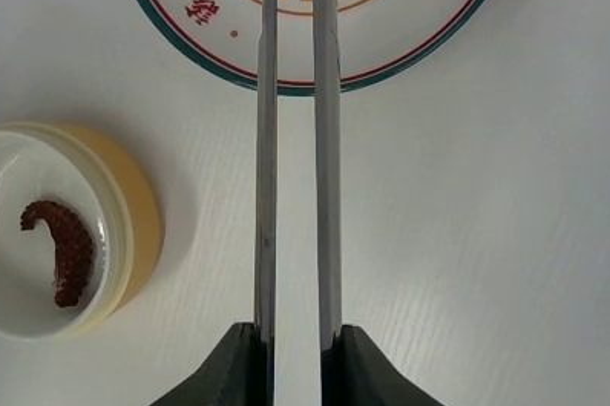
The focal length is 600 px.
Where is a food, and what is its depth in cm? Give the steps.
Position in the image: (72, 239)
Edge pixels: (41, 200), (82, 290)
Apparent size = √((82 - 41)² + (290 - 200)²) = 99 px
True size ≈ 5.5 cm
Depth = focal length · true size / apparent size = 600 · 5.5 / 99 = 33.3 cm
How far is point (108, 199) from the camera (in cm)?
29.3
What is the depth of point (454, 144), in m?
0.298
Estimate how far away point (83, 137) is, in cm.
30.7
